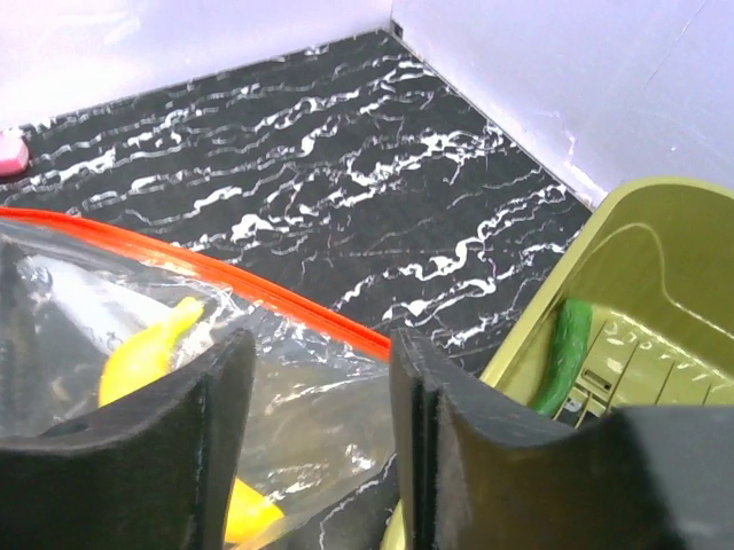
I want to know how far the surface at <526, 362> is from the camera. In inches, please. 16.6 in.
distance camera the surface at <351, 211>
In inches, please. 20.9 in.
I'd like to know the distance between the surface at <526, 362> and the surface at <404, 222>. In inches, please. 7.6 in.
